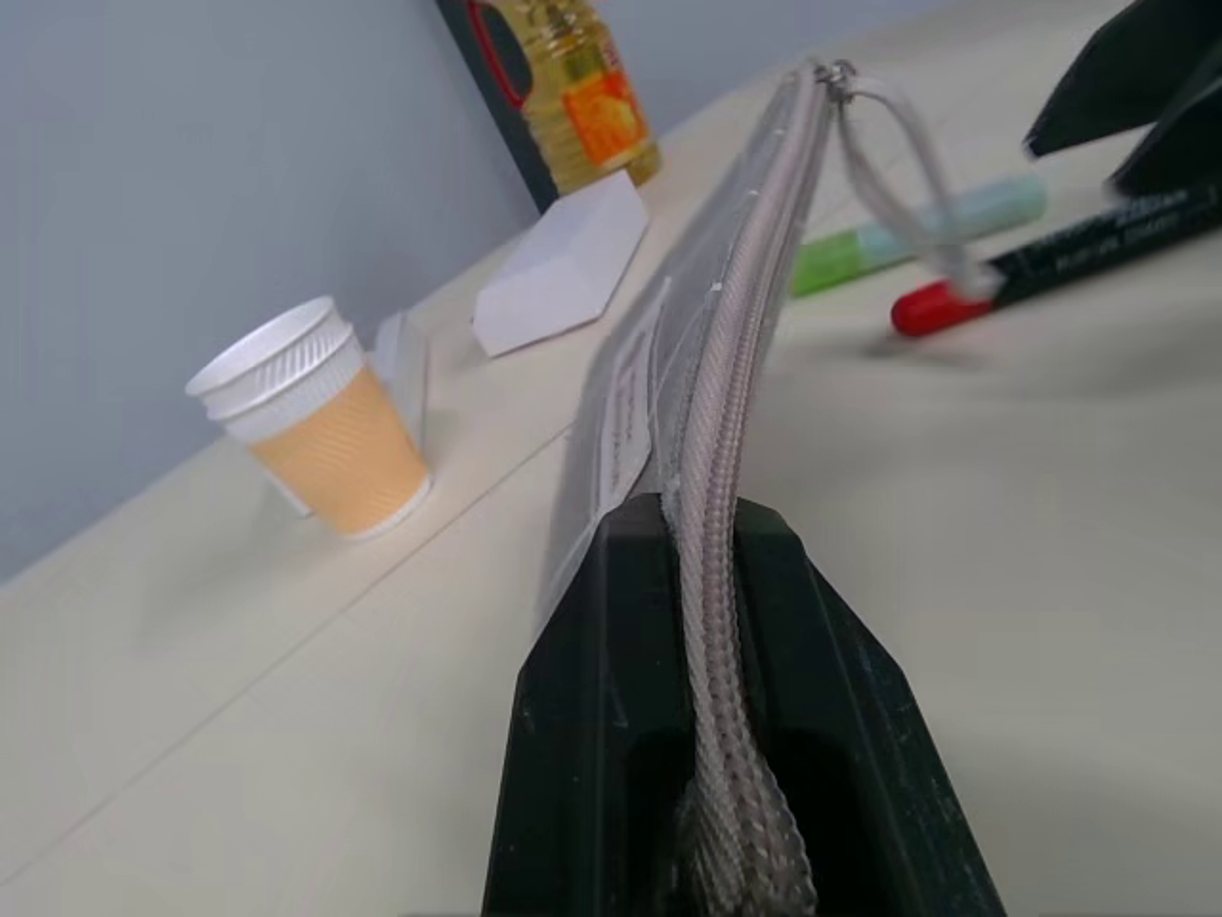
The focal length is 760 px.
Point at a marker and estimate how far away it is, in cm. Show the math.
Location: (1156, 220)
Opposite edges: (1050, 237), (1067, 281)
Apparent size = √((1067 − 1050)² + (281 − 237)²) = 47 px
Physical size ≈ 1.7 cm
Distance from the camera = focal length × physical size / apparent size = 760 × 1.7 / 47 = 27.5 cm
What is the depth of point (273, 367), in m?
0.310
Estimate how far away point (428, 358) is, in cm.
54.3
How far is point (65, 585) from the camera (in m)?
0.501
